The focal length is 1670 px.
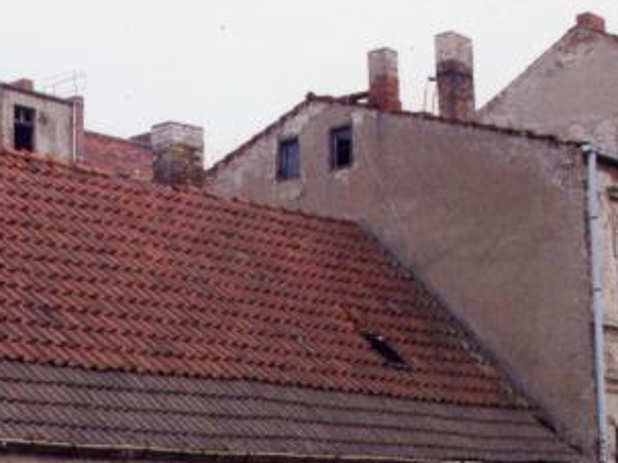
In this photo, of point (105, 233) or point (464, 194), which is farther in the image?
point (464, 194)

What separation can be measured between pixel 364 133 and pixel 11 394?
12.3m

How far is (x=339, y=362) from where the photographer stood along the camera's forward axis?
2184 centimetres

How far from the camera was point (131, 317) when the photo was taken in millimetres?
19508

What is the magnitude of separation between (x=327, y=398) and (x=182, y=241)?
135 inches

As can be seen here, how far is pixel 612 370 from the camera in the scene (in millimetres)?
24672

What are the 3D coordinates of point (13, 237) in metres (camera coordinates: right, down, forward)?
(-3.51, 0.06, 19.64)

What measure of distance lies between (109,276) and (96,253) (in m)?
0.53

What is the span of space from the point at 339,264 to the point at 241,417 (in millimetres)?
6753

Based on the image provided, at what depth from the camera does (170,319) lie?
20080mm

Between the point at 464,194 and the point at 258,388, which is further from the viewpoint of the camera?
the point at 464,194

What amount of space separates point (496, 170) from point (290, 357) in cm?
620

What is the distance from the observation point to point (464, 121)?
26.5 m

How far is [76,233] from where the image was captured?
2085 centimetres

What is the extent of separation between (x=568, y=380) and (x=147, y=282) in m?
7.12

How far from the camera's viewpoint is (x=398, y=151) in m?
27.0

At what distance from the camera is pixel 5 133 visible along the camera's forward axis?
137ft

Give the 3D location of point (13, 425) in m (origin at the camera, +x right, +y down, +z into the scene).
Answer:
(-2.85, 1.86, 15.83)

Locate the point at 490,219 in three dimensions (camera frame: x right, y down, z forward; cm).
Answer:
(274, -17, 2581)

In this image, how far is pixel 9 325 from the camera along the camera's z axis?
57.8 ft
